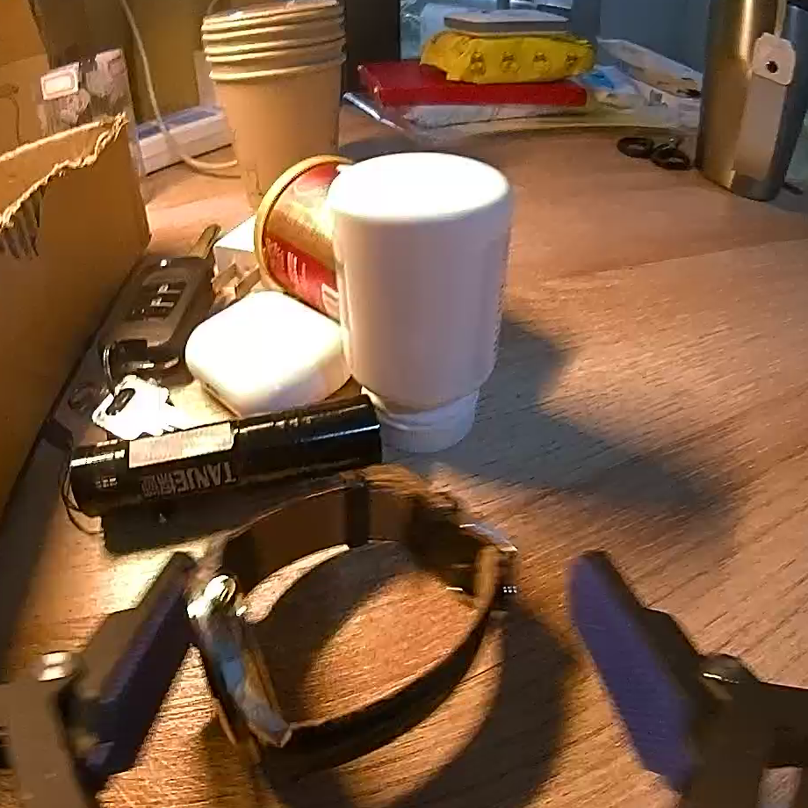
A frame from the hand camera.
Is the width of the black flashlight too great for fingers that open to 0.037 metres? no
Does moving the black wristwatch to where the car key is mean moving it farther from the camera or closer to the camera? farther
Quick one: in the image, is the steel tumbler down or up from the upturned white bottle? up
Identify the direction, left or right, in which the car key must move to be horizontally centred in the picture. right
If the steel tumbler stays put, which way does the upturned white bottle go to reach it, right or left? right
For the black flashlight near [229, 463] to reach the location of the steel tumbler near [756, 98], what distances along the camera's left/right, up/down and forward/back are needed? right: 0.27 metres, up: 0.21 metres, forward: 0.11 metres
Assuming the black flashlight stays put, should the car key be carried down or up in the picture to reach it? down
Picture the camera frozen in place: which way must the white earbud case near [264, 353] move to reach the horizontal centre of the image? right
